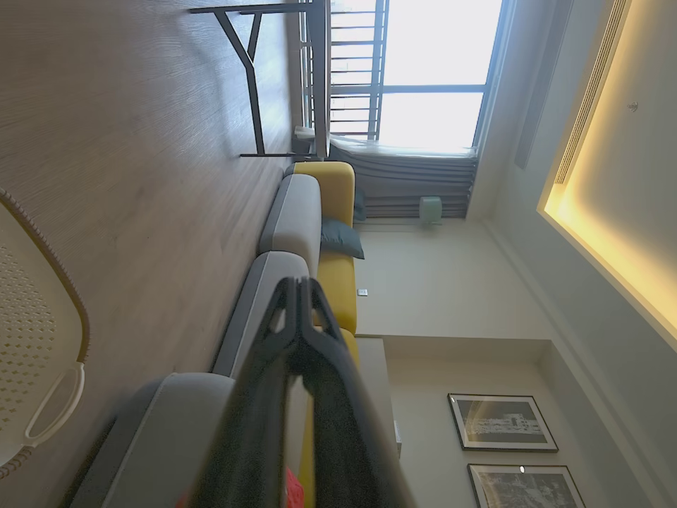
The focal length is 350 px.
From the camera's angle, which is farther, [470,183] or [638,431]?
[470,183]

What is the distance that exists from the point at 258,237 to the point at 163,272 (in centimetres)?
111.9

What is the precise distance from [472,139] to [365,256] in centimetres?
185.5

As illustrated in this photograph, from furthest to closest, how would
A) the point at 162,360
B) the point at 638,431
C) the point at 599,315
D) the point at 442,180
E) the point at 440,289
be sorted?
1. the point at 442,180
2. the point at 440,289
3. the point at 599,315
4. the point at 638,431
5. the point at 162,360

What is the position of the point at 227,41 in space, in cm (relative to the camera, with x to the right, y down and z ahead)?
(-48.8, -93.9, 144.2)

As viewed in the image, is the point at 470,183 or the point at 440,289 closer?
the point at 440,289

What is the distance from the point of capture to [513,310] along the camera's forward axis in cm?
312.6

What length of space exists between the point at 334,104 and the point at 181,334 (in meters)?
3.28

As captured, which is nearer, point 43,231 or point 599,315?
point 43,231

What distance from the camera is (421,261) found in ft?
11.85

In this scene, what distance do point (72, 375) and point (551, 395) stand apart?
3325 millimetres

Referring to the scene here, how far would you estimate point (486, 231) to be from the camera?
419.8cm

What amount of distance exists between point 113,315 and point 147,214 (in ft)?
0.91

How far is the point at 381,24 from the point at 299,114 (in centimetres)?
114.5

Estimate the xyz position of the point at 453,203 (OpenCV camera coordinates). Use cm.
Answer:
(136.0, -60.6, 422.1)

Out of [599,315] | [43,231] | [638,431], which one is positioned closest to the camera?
[43,231]

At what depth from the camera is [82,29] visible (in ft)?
2.00

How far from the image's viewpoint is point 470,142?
4.01m

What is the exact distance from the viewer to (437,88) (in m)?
3.63

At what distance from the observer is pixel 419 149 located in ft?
12.82

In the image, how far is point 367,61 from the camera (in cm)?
347.2

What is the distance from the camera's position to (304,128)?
3588 mm

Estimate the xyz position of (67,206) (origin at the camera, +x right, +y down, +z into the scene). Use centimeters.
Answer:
(-51.3, -9.0, 60.1)
